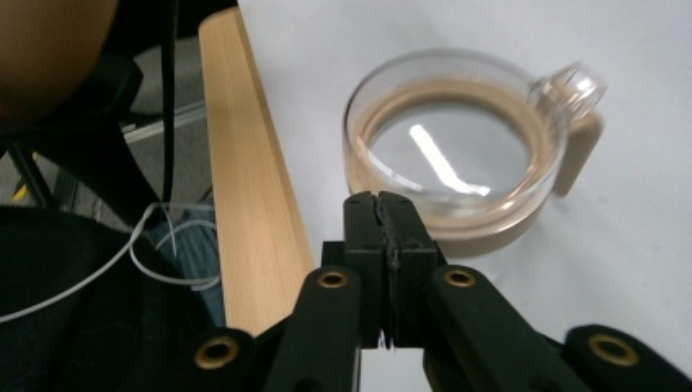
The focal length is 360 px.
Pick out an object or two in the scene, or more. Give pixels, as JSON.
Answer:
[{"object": "jar", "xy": [452, 147]}]

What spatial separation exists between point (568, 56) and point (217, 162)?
0.30 m

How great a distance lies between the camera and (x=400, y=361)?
18.4 cm

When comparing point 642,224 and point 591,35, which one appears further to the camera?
point 591,35

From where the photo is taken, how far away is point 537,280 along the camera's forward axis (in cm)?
19.3

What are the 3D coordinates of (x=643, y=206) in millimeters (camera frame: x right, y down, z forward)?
(174, 6, 205)

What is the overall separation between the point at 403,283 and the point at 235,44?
387 mm

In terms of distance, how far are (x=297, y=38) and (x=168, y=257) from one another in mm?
233

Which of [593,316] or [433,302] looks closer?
[433,302]

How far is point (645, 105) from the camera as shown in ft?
0.79

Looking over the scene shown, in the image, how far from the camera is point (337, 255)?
0.09 meters

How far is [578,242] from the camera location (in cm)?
20.0

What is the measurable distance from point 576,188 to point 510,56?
129mm

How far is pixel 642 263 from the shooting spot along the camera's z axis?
0.19 m

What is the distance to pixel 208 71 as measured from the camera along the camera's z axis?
37.5cm

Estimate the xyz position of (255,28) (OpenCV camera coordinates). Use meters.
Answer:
(-0.092, -0.171, 0.362)

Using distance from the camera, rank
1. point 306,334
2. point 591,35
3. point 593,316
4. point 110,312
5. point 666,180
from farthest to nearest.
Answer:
point 591,35, point 110,312, point 666,180, point 593,316, point 306,334

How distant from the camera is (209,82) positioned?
364 millimetres
